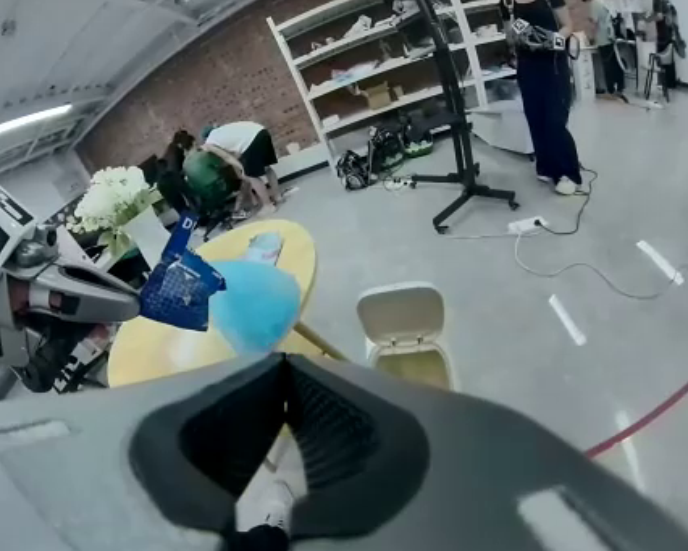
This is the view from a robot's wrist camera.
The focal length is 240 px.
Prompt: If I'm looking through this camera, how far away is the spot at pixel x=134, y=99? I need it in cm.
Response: ~230.3 cm

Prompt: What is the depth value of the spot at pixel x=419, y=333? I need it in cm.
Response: ~63.1 cm

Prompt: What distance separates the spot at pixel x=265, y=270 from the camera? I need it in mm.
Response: ~367 mm

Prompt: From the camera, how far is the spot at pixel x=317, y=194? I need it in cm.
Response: ~267.4 cm

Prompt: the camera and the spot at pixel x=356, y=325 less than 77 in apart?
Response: yes

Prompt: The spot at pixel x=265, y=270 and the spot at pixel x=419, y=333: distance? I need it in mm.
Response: ~435 mm

